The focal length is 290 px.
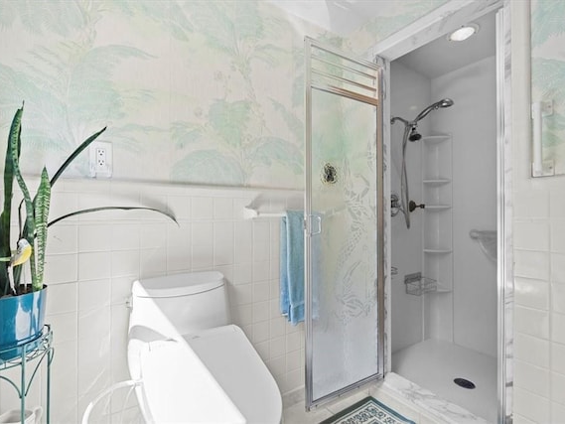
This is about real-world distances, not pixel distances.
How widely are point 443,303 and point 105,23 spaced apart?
9.28 ft

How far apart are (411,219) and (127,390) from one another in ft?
7.07

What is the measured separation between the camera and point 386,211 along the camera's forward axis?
1.75 m

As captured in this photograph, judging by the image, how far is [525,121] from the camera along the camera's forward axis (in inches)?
44.1

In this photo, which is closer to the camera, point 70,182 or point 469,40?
point 70,182

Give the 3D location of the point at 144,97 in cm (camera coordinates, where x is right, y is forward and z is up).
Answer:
(-58, 121, 48)

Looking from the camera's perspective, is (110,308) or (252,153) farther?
(252,153)

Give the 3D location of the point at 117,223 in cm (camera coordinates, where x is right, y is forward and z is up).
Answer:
(-65, 113, -5)

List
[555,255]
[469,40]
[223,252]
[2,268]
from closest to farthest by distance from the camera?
[2,268]
[555,255]
[223,252]
[469,40]

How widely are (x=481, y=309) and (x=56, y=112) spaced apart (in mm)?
2829

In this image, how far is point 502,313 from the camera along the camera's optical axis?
1187 millimetres

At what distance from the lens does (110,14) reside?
1.13 meters

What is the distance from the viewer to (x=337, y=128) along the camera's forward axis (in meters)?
1.47

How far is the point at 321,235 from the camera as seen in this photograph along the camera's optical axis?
4.69ft

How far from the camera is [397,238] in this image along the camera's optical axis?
2.27 meters

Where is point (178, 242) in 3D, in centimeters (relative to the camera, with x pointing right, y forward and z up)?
(-46, 126, -14)

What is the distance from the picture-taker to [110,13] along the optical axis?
1.13m

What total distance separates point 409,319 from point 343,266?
1182 millimetres

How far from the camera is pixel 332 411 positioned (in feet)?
5.10

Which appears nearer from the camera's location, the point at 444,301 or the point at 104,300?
the point at 104,300

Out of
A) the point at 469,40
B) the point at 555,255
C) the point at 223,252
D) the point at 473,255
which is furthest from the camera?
the point at 473,255

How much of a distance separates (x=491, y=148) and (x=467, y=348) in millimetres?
1510

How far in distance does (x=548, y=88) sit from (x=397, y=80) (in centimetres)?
132
